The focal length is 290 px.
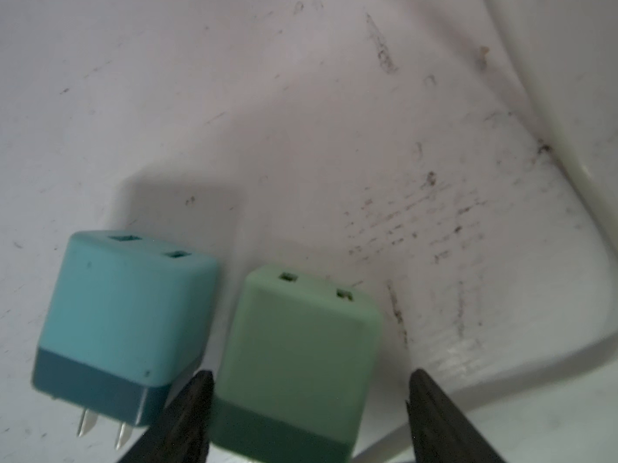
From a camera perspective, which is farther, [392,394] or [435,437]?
[392,394]

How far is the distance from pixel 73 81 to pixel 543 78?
16.5cm

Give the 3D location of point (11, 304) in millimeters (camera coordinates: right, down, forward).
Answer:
(-115, 26, 116)

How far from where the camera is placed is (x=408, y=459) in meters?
0.103

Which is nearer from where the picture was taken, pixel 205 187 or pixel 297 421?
pixel 297 421

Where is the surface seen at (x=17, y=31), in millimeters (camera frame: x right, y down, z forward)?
(-111, -72, 110)

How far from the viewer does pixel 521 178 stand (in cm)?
9.4

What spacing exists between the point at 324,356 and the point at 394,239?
0.043m

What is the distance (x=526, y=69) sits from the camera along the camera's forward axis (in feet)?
0.301

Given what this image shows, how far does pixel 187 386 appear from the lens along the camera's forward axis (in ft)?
0.286

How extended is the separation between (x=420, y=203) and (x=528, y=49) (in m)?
0.057

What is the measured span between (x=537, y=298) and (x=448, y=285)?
0.028m

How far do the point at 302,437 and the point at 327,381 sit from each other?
0.015 metres

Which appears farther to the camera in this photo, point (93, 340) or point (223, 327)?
point (223, 327)

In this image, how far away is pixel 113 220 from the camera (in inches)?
4.32

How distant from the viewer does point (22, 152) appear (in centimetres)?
11.2

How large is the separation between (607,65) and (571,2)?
0.022m

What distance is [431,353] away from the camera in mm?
101

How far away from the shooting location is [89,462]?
0.383ft

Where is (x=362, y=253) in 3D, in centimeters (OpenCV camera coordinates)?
(1.9, 0.7, 10.1)

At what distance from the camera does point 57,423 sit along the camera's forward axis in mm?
117
